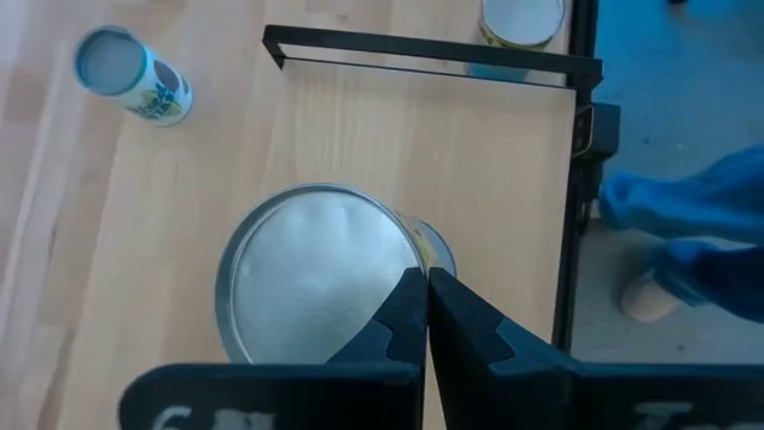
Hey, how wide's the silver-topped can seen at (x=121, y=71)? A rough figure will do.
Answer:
6 centimeters
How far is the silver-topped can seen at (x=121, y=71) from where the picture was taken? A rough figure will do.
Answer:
35 centimeters
